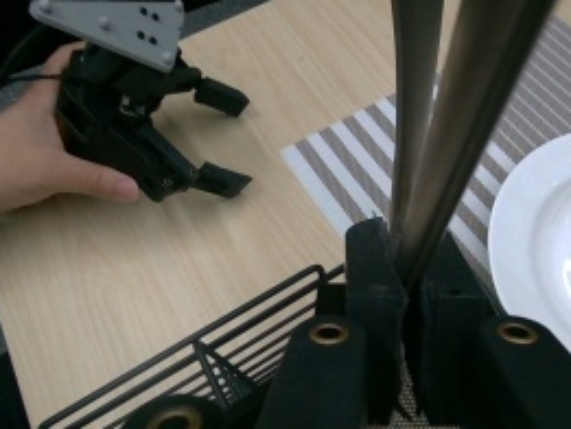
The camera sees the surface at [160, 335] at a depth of 332 mm.
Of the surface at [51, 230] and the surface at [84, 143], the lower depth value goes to the surface at [84, 143].
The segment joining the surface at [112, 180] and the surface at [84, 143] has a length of 31 mm.
